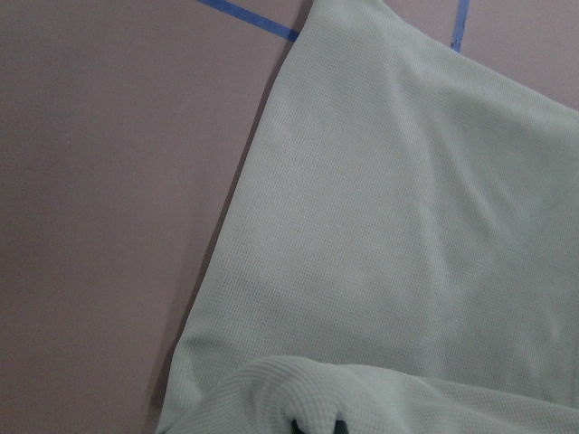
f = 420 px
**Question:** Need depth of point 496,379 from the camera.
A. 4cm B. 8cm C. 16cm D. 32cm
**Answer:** D. 32cm

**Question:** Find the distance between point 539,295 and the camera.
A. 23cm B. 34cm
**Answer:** B. 34cm

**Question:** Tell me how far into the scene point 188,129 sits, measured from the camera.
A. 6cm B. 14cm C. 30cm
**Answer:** C. 30cm

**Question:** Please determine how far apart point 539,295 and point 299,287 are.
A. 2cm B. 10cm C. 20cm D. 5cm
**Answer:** C. 20cm

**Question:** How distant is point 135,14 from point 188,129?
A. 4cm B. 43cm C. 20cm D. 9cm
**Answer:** D. 9cm

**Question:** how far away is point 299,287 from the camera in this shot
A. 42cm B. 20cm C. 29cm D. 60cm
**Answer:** C. 29cm

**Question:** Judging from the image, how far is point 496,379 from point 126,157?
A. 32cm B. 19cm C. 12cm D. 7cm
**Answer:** A. 32cm

